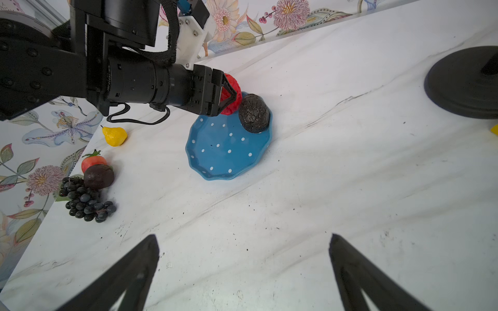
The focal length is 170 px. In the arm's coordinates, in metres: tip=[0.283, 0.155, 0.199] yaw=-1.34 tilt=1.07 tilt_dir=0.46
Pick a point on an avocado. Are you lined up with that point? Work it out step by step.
Avocado: at (254, 113)
Going straight down, the gripper lands at: (295, 259)
Offset right in the image ~ -0.028 m
Offset up in the image ~ 0.204 m
Image right, in the arm's axes = (cos(yaw), sin(yaw)) = (cos(-1.34), sin(-1.34)) = (0.229, -0.973)
Image up, in the arm's axes = (-sin(yaw), cos(yaw)) = (0.973, 0.229)
Move = offset right * image right + offset up * image up = -0.028 * (0.229, -0.973) + 0.204 * (0.973, 0.229) = (0.192, 0.074) m
New position = tip + move = (0.283, 0.155) + (0.192, 0.074) = (0.475, 0.229) m
Length of the move = sqrt(0.192**2 + 0.074**2) = 0.206 m
Lined up (within 0.02 m)? 0.206 >= 0.02, so no
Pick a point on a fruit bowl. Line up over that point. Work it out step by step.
Fruit bowl: at (215, 161)
Going straight down, the gripper lands at: (295, 259)
Offset right in the image ~ -0.132 m
Offset up in the image ~ 0.161 m
Image right, in the arm's axes = (cos(yaw), sin(yaw)) = (cos(-1.34), sin(-1.34)) = (0.229, -0.973)
Image up, in the arm's axes = (-sin(yaw), cos(yaw)) = (0.973, 0.229)
Move = offset right * image right + offset up * image up = -0.132 * (0.229, -0.973) + 0.161 * (0.973, 0.229) = (0.126, 0.165) m
New position = tip + move = (0.283, 0.155) + (0.126, 0.165) = (0.409, 0.320) m
Length of the move = sqrt(0.126**2 + 0.165**2) = 0.208 m
Lined up before moving (within 0.02 m)? 0.208 >= 0.02, so no
